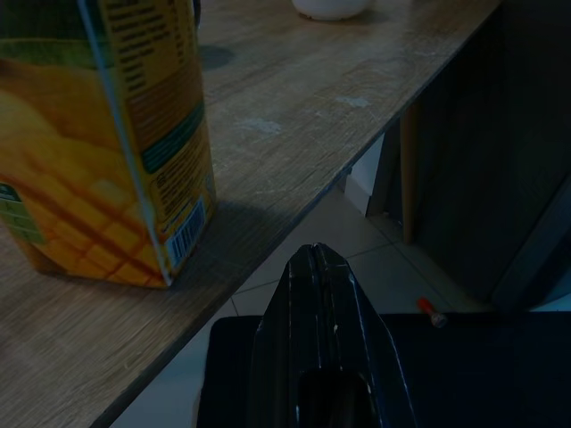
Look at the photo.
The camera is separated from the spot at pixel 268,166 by 25 centimeters.
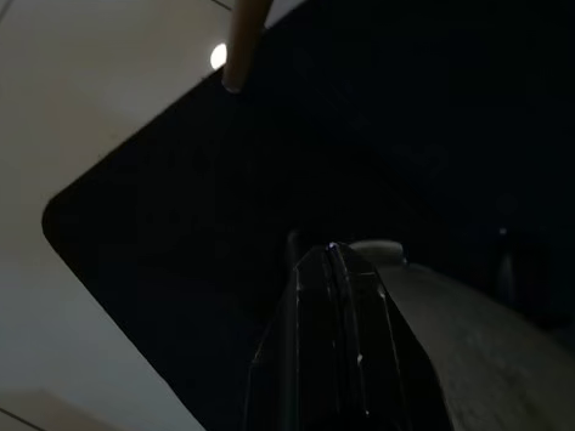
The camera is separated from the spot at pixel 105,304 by 62 centimeters.
